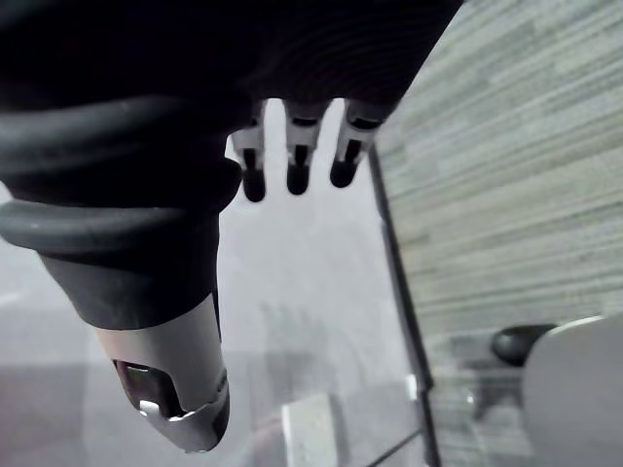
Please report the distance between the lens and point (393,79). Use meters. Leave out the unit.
0.068
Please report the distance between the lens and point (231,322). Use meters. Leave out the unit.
0.302
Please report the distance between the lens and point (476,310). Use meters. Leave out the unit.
0.491
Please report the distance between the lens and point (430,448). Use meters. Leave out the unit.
0.493
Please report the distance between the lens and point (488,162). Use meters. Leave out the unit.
0.521
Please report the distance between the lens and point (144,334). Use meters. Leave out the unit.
0.066
